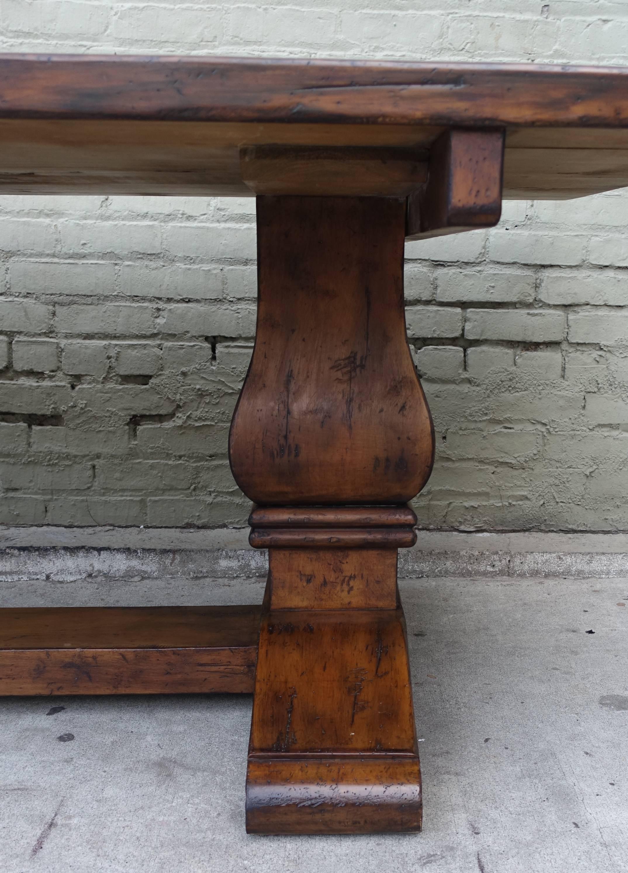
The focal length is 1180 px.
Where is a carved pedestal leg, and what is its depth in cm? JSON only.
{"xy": [330, 516], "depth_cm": 133.7}
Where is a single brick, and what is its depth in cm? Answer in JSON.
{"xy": [504, 35], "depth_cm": 207.1}
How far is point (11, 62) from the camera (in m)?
1.085
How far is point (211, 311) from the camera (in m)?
2.112
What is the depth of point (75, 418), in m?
2.146
